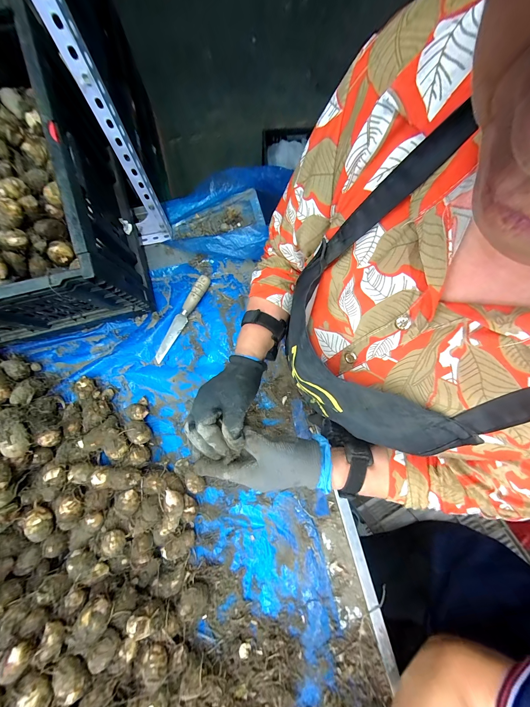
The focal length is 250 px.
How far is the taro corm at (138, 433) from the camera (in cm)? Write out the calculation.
Opposite edges: (125, 432), (151, 432)
Actual span across the line of sight: about 5.0 cm
Apparent span = 151 - 125 = 26 px
Depth = focal length * actual span / apparent span = 250 * 5.0 / 26 = 48.1 cm
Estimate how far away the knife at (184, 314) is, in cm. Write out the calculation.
Opposite edges: (207, 276), (154, 363)
Actual span across the line of sight: about 21.6 cm
Apparent span = sqrt((207 - 154)^2 + (363 - 276)^2) = 102 px
Depth = focal length * actual span / apparent span = 250 * 21.6 / 102 = 52.9 cm
